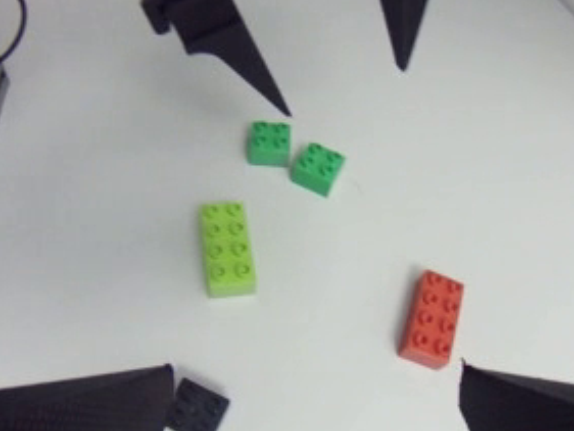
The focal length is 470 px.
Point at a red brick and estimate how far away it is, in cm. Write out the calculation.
Position in the image: (434, 315)
Opposite edges: (404, 314), (456, 324)
Apparent size = sqrt((456 - 404)**2 + (324 - 314)**2) = 53 px
Real size ~ 3.7 cm
Depth = focal length * real size / apparent size = 470 * 3.7 / 53 = 32.8 cm
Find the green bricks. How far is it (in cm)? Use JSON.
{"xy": [270, 141], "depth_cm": 35.7}
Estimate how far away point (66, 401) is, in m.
0.064
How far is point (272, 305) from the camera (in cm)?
31.1
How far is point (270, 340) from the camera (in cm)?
29.9
